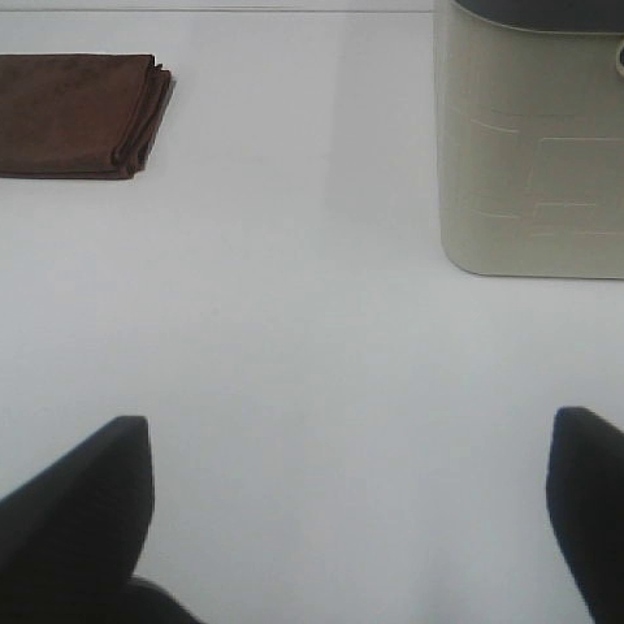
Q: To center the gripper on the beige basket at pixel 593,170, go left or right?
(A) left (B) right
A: B
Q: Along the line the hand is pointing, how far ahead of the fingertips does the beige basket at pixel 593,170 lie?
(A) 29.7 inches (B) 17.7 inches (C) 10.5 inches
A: C
